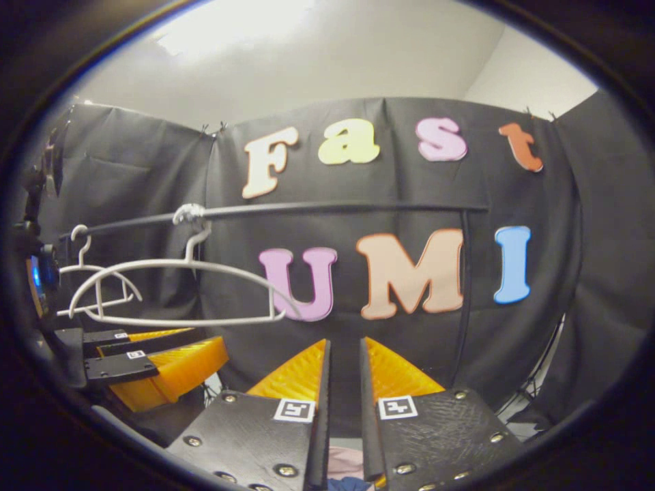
viewer distance to the surface at (410, 140)	0.70 metres
viewer distance to the surface at (245, 346)	0.78 metres
viewer distance to the surface at (435, 202)	0.64 metres
viewer distance to the surface at (426, 264)	0.63 metres
viewer distance to the surface at (445, 234)	0.61 metres
viewer distance to the surface at (394, 196)	0.68 metres
est. distance the surface at (426, 264) to the surface at (445, 234)	0.12 metres
the surface at (410, 140) distance from the surface at (245, 346)	1.14 metres
